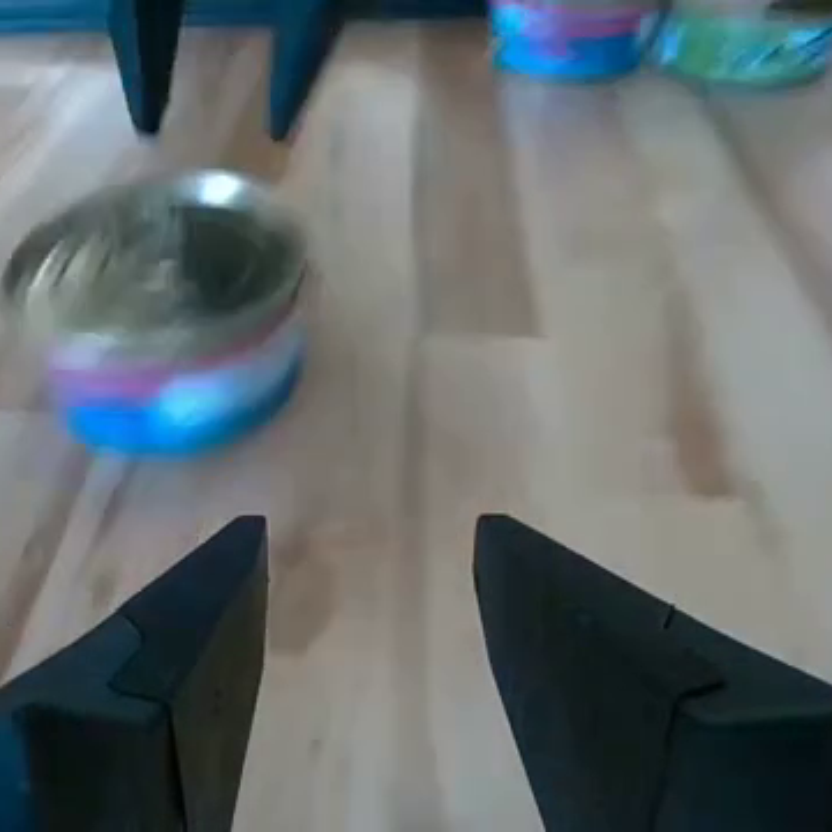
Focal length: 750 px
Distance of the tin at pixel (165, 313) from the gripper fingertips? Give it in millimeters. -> The fingertips are 108 mm from the tin at pixel (165, 313).
